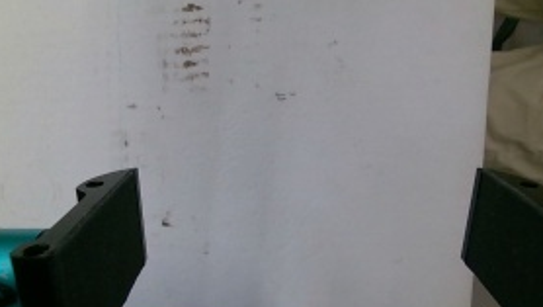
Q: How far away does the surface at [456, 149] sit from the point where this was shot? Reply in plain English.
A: In camera coordinates, the surface at [456, 149] has a depth of 0.34 m.
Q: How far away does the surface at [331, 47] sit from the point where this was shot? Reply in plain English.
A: In camera coordinates, the surface at [331, 47] has a depth of 0.35 m.
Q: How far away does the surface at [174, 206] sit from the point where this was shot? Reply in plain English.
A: In camera coordinates, the surface at [174, 206] has a depth of 0.36 m.
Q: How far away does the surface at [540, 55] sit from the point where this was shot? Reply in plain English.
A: In camera coordinates, the surface at [540, 55] has a depth of 0.49 m.
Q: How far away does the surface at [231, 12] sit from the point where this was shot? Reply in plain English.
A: In camera coordinates, the surface at [231, 12] has a depth of 0.35 m.
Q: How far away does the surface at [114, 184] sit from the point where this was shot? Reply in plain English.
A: In camera coordinates, the surface at [114, 184] has a depth of 0.09 m.
